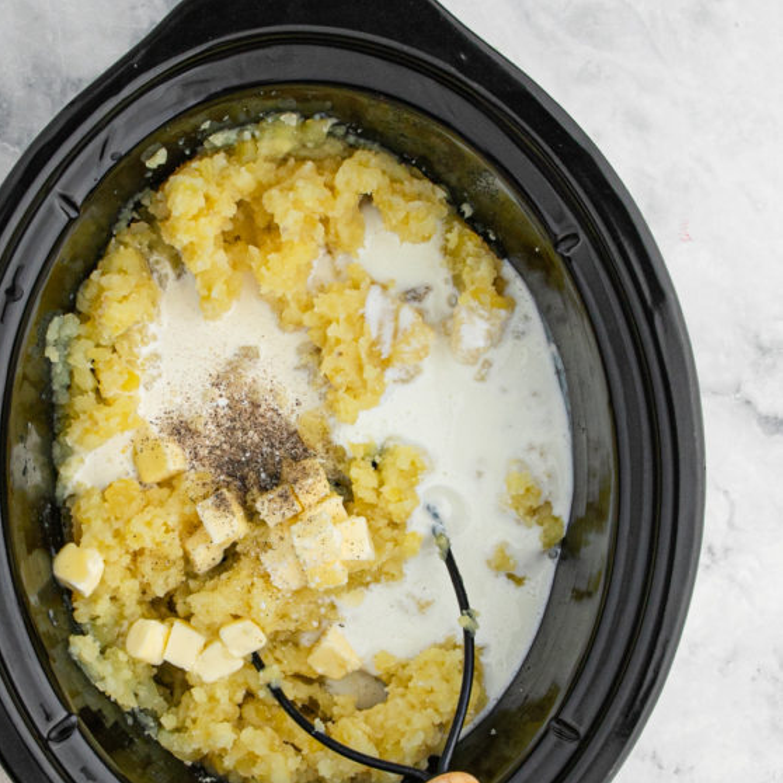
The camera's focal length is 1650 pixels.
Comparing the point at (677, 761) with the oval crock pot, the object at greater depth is the point at (677, 761).
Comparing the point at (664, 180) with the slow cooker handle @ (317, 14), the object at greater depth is the point at (664, 180).
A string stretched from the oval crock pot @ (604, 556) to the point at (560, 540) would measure 5.0 centimeters.
